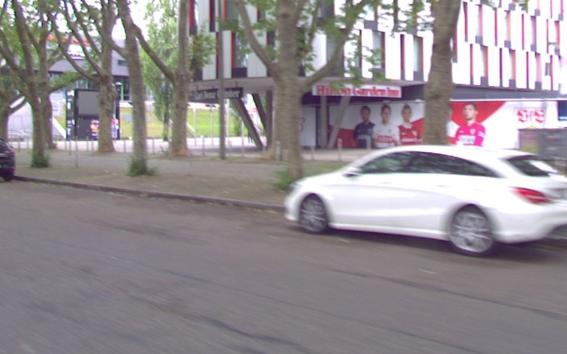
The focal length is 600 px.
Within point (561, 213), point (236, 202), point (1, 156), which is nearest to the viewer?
point (561, 213)

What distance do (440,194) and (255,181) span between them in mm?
10981

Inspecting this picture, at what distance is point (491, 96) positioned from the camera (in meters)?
39.8

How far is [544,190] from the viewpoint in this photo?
282 inches

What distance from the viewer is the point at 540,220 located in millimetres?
7055

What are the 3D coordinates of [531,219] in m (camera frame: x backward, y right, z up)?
(-7.05, 2.95, -0.49)

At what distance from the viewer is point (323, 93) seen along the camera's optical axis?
3757cm

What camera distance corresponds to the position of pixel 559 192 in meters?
7.40

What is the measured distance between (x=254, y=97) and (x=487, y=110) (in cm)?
1915

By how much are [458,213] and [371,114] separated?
121ft

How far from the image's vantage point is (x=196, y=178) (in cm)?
2026

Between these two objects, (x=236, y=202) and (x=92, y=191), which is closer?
(x=236, y=202)

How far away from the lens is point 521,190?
7.23 metres

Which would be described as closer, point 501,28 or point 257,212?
point 257,212

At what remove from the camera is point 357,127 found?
146ft

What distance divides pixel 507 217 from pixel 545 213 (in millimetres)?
442

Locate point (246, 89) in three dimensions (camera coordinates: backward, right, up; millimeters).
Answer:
(-40843, -2501, 5857)

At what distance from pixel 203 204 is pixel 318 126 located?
111 feet

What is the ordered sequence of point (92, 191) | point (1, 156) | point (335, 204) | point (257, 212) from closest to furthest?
1. point (335, 204)
2. point (257, 212)
3. point (92, 191)
4. point (1, 156)

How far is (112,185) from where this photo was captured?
61.5ft

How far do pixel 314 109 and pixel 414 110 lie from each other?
8775 millimetres

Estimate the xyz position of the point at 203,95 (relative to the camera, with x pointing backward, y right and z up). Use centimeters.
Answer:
(-4093, -549, 548)
